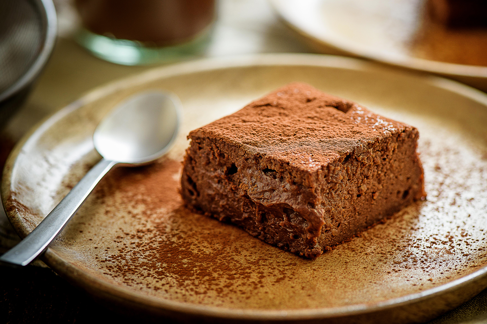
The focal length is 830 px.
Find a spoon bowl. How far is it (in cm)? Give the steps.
Pixel: (139, 129)
Edge pixels: (98, 152), (180, 105)
Apparent span = sqrt((180 - 98)**2 + (152 - 105)**2) = 95 px
Physical span ~ 3.1 cm
Depth = focal length * physical span / apparent span = 830 * 3.1 / 95 = 27.1 cm
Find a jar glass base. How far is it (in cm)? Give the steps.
Pixel: (140, 49)
Edge pixels: (76, 41), (204, 50)
Apparent span = sqrt((204 - 76)**2 + (50 - 41)**2) = 128 px
Physical span ~ 5.3 cm
Depth = focal length * physical span / apparent span = 830 * 5.3 / 128 = 34.4 cm
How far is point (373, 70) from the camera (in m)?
0.31
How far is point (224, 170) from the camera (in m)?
0.25
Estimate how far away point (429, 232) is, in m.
0.24
